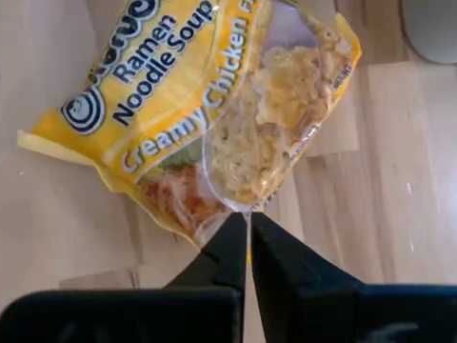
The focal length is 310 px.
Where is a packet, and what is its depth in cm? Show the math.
Location: (209, 96)
Endpoints: (112, 33), (296, 161)
Span in pixels = √((296 − 112)² + (161 − 33)²) = 224 px
Real span ≈ 9.9 cm
Depth = focal length × real span / span in pixels = 310 × 9.9 / 224 = 13.7 cm
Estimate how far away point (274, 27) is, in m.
0.143
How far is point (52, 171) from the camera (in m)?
0.159
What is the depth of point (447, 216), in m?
0.189
